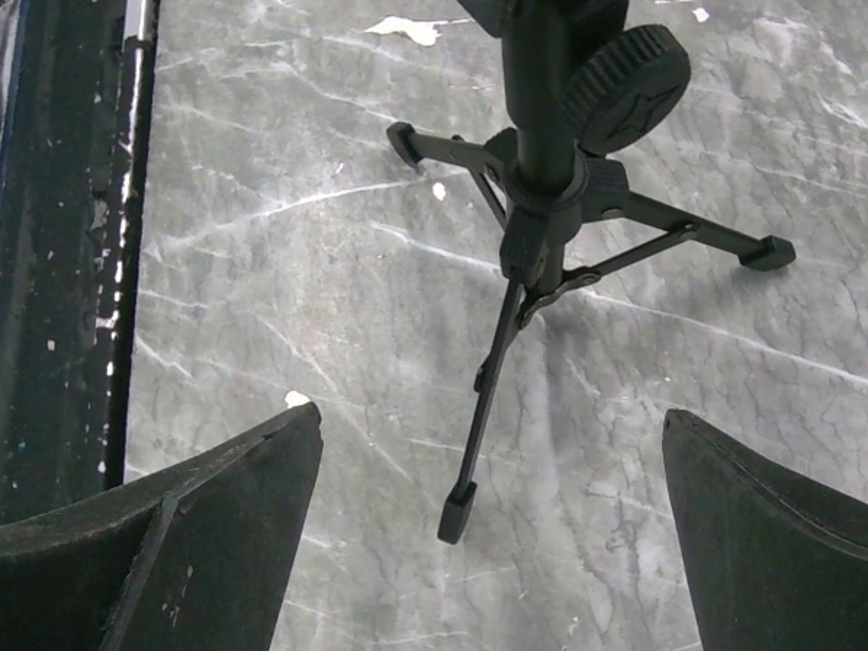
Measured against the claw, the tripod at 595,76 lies right.
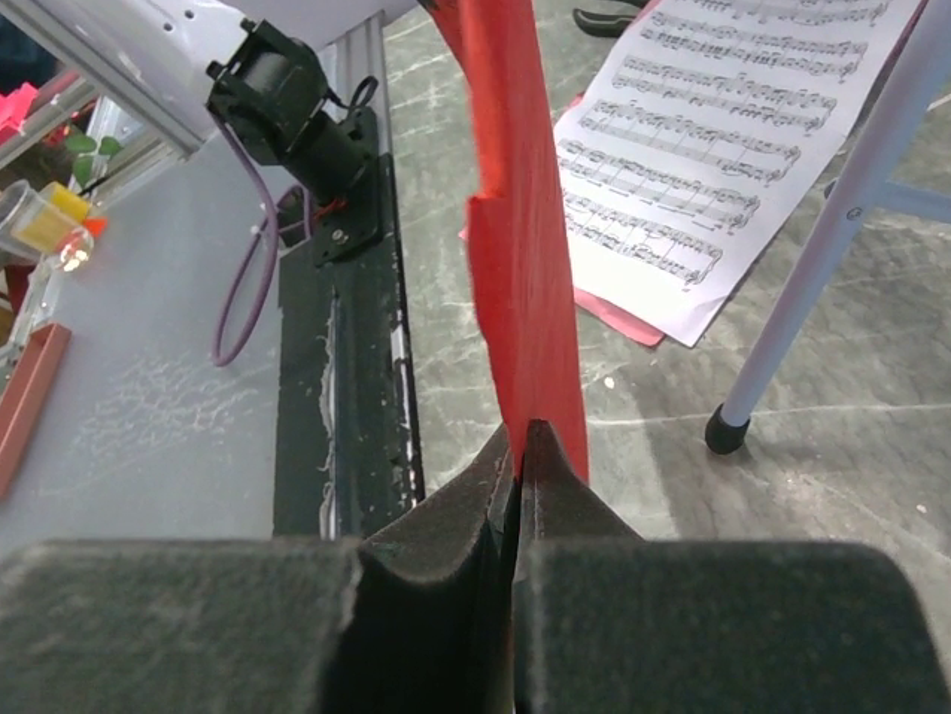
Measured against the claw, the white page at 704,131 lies right.
